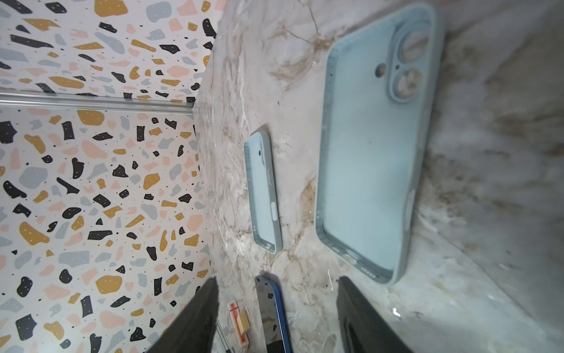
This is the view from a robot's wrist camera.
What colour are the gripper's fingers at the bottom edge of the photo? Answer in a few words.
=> Dark grey or black
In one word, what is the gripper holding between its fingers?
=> Nothing
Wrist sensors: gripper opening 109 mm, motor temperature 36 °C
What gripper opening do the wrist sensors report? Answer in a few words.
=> 109 mm
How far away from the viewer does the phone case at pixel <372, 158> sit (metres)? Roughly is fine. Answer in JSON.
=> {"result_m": 0.13}
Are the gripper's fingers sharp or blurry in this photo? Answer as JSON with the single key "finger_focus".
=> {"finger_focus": "blurry"}
